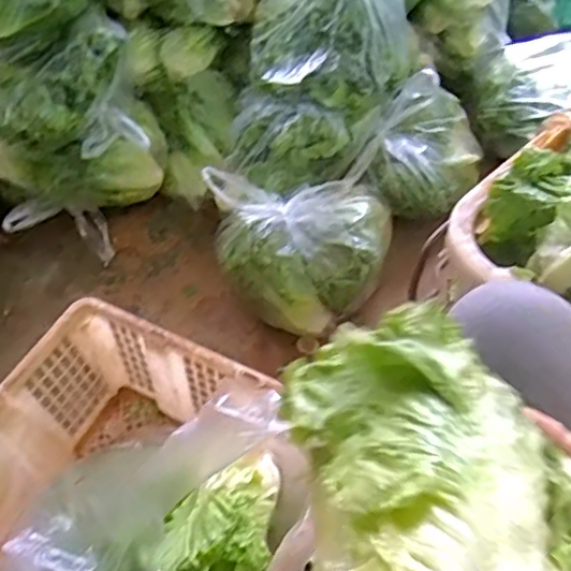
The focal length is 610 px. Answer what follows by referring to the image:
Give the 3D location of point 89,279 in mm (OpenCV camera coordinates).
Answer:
(-333, -10, 1030)

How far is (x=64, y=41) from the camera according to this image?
3.192 ft

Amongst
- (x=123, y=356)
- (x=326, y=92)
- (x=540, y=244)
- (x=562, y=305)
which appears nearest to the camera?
(x=562, y=305)

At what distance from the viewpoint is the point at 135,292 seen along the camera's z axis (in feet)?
3.341

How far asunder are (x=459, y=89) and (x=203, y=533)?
928 mm

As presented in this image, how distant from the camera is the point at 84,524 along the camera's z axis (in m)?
0.544

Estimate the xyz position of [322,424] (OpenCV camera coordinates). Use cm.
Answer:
(1.8, 6.8, 29.7)

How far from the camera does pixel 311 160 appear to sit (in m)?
0.960

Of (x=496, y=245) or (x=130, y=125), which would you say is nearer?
(x=496, y=245)

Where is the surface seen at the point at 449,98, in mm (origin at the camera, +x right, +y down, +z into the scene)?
(282, -323, 1054)

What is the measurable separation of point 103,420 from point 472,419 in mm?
619

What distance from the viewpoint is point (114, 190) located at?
1.026 m

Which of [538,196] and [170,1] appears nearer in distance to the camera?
[538,196]

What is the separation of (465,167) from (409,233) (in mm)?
154

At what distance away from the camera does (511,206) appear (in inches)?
22.98

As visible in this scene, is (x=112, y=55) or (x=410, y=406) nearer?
(x=410, y=406)

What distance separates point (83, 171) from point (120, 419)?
17.37 inches

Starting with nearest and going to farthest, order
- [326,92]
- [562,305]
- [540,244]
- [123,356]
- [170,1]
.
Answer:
1. [562,305]
2. [540,244]
3. [123,356]
4. [326,92]
5. [170,1]

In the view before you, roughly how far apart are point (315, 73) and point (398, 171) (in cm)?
20.1

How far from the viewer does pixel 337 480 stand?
272 mm

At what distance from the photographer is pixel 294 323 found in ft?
2.951

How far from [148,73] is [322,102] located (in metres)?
0.341

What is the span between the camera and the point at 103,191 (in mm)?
1026
